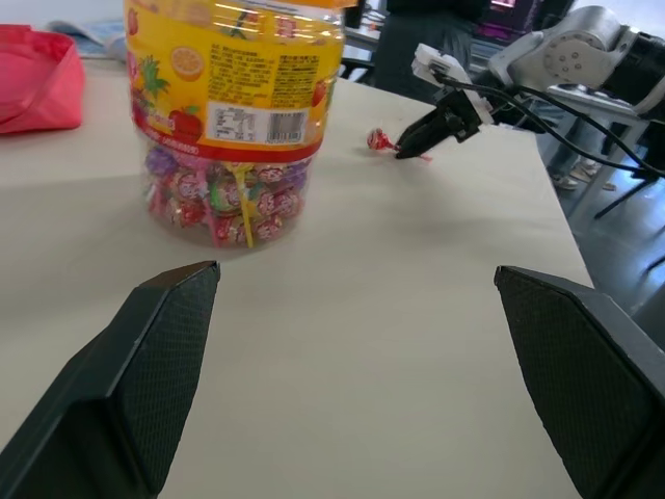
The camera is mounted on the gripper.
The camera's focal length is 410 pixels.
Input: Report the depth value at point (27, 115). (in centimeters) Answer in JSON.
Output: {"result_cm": 35.9}
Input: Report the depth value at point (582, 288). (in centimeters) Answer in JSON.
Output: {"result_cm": 7.7}
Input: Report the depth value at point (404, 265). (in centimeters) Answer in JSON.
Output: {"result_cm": 32.2}
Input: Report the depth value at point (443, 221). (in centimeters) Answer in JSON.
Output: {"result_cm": 38.8}
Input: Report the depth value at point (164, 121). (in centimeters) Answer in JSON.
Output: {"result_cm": 24.7}
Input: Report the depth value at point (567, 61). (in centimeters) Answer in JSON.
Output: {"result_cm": 39.2}
